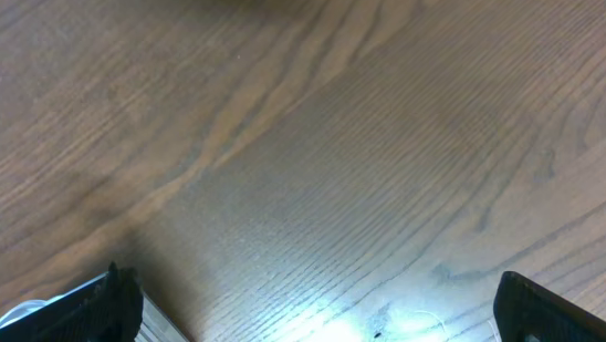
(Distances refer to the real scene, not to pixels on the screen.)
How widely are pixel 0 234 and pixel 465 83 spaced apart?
0.41 meters

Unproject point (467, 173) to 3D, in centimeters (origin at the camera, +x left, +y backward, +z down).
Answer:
(-13.9, -29.6, 0.2)

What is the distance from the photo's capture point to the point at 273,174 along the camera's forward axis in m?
0.30

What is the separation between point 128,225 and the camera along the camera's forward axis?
0.31 m

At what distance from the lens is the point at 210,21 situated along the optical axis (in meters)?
0.29

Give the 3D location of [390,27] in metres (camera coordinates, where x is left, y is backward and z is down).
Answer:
(-0.073, -0.291, -0.118)

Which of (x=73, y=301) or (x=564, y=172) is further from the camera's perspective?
(x=564, y=172)

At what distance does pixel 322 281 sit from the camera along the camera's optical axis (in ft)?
1.00

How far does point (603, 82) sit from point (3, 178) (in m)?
0.51

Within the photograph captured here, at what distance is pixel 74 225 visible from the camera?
307 mm

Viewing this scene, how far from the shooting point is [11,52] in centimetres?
29.9

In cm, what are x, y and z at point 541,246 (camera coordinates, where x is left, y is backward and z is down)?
(-20.5, -29.9, 6.5)

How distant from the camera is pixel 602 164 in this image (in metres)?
0.29

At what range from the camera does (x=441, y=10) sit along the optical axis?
11.37 inches

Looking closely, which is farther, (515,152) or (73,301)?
(515,152)

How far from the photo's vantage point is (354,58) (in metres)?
0.29

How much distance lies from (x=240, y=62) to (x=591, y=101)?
29.6cm

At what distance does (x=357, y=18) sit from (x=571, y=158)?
21.6 cm

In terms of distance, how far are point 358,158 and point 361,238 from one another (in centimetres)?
6.7

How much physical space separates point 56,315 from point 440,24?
1.017 ft
